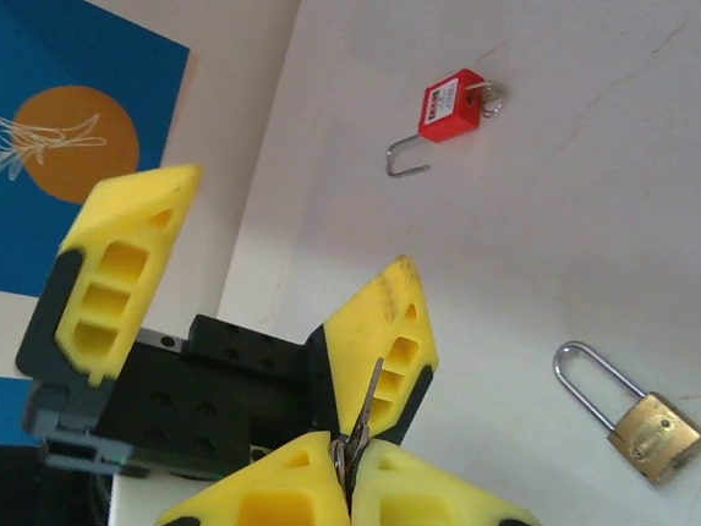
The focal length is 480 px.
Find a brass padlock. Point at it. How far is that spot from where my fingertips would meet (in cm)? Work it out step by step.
Where the fingertips would meet: at (350, 465), depth ≈ 9.4 cm
Brass padlock: at (655, 434), depth ≈ 19.9 cm
Ahead = object depth - fingertip depth = 19.9 - 9.4 = 10.5 cm
Right of the fingertips ≈ 12.9 cm
Down from the fingertips ≈ 2.5 cm
Distance = √(ahead² + right² + down²) = √(10.5² + 12.9² + 2.5²) = 16.8 cm
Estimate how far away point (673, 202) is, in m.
0.222
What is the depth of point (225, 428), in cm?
16.8
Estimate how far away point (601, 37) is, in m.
0.272
